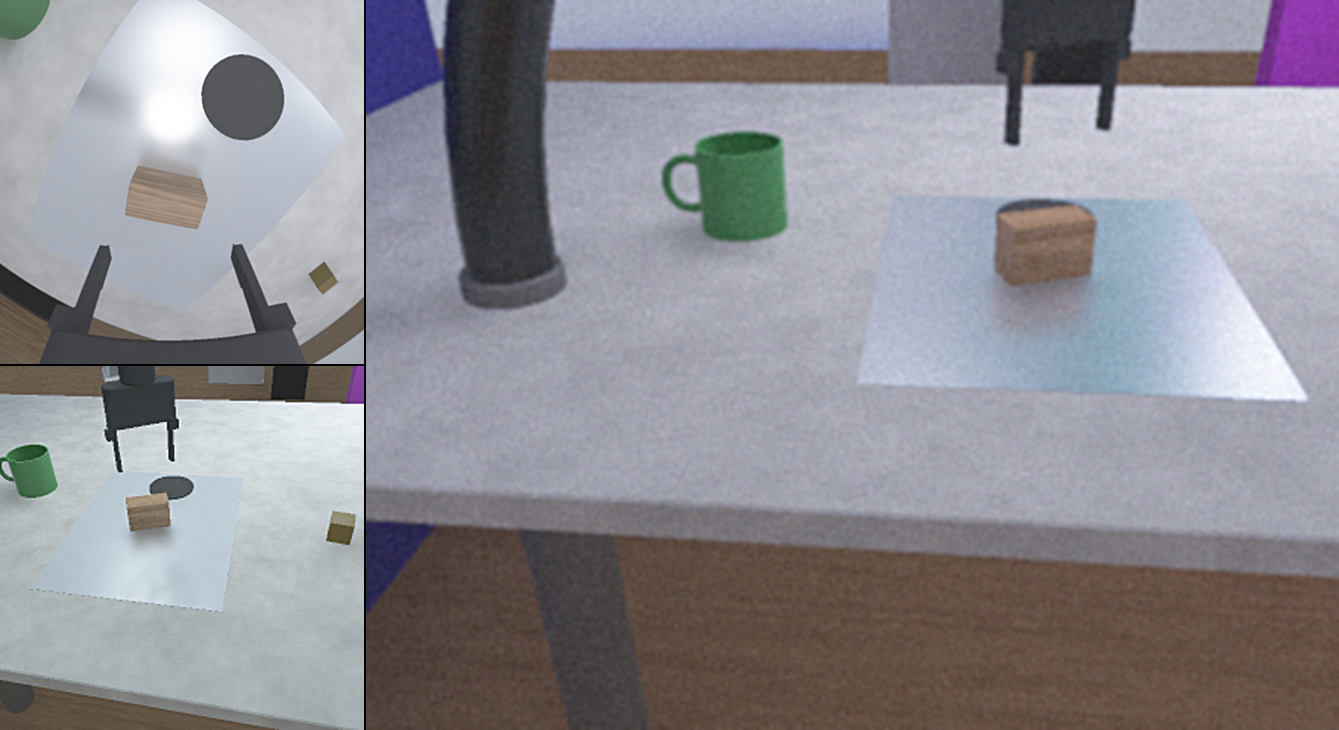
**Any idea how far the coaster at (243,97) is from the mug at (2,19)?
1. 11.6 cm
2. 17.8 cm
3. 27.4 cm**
3.

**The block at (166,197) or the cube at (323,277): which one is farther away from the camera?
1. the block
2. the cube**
2.

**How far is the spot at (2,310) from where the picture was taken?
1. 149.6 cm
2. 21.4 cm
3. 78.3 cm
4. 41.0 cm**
3.

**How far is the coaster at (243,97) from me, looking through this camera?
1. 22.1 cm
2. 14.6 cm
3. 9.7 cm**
1.

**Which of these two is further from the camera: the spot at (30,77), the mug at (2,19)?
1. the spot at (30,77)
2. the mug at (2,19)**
1.

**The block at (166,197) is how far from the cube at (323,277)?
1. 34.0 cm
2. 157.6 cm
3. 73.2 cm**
1.

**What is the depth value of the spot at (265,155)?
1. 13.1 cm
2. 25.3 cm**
2.

